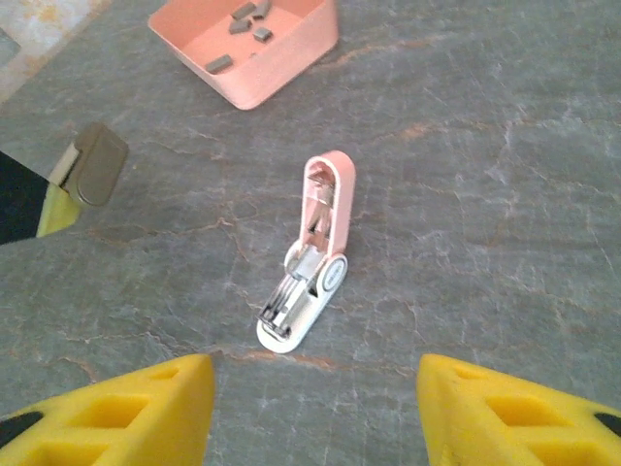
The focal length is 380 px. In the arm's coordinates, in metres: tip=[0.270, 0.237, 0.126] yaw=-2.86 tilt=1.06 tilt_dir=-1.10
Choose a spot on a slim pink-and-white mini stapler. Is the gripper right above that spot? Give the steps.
Slim pink-and-white mini stapler: at (315, 261)
Where the gripper would land: (386, 422)
Error right in the picture ≈ -0.029 m
Error up in the picture ≈ 0.081 m
Picture right, in the arm's axes = (cos(yaw), sin(yaw)) = (cos(-2.86), sin(-2.86)) = (-0.961, -0.278)
Picture up, in the arm's axes = (-sin(yaw), cos(yaw)) = (0.278, -0.961)
Move = error right · picture right + error up · picture up = -0.029 · (-0.961, -0.278) + 0.081 · (0.278, -0.961) = (0.050, -0.070) m
New position = tip + move = (0.270, 0.237) + (0.050, -0.070) = (0.320, 0.167) m
Distance to move = √(0.050² + (-0.070)²) = 0.086 m
Lined up (within 0.02 m)? 0.086 ≥ 0.02, so no
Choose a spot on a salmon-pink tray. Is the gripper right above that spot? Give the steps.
Salmon-pink tray: at (246, 48)
Where the gripper would land: (386, 422)
Error right in the picture ≈ -0.105 m
Error up in the picture ≈ 0.345 m
Picture right, in the arm's axes = (cos(yaw), sin(yaw)) = (cos(-2.86), sin(-2.86)) = (-0.961, -0.278)
Picture up, in the arm's axes = (-sin(yaw), cos(yaw)) = (0.278, -0.961)
Move = error right · picture right + error up · picture up = -0.105 · (-0.961, -0.278) + 0.345 · (0.278, -0.961) = (0.197, -0.302) m
New position = tip + move = (0.270, 0.237) + (0.197, -0.302) = (0.467, -0.065) m
Distance to move = √(0.197² + (-0.302)²) = 0.361 m
Lined up (within 0.02 m)? 0.361 ≥ 0.02, so no
